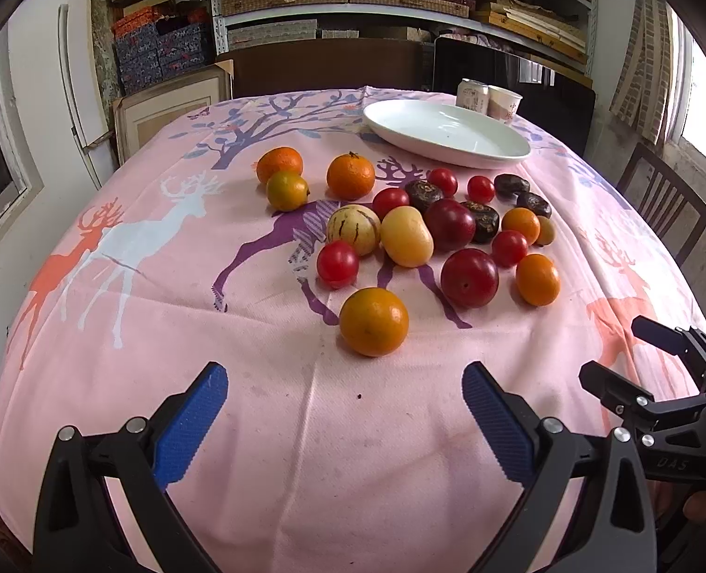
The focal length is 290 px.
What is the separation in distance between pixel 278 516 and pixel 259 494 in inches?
0.57

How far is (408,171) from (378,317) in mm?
222

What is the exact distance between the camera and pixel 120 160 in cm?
94.6

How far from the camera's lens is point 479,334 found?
168mm

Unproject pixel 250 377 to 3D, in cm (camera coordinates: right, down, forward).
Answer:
(-5.6, 5.0, 14.7)

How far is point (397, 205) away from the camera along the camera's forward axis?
8.81 inches

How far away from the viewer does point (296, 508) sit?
0.101 meters

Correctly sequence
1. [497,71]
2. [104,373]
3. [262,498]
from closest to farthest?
1. [262,498]
2. [104,373]
3. [497,71]

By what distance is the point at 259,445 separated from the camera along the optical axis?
0.399ft

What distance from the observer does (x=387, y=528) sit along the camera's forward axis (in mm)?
95

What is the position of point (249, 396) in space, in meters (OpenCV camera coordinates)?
(-0.055, 0.059, 0.139)

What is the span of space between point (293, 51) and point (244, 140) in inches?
36.32

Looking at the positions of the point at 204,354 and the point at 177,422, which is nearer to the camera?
the point at 177,422

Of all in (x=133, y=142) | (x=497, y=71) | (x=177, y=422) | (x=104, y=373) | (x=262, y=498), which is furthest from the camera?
(x=497, y=71)

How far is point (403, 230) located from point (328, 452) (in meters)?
0.138

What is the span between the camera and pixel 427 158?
32.9cm

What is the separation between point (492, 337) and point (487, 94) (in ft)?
1.611

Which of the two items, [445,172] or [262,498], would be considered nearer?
[262,498]

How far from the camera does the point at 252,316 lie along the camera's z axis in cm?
17.4

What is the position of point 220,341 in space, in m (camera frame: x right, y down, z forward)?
(-0.081, 0.034, 0.160)

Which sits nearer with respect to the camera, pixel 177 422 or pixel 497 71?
pixel 177 422

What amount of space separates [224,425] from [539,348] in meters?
0.194

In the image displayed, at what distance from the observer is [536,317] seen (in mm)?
174
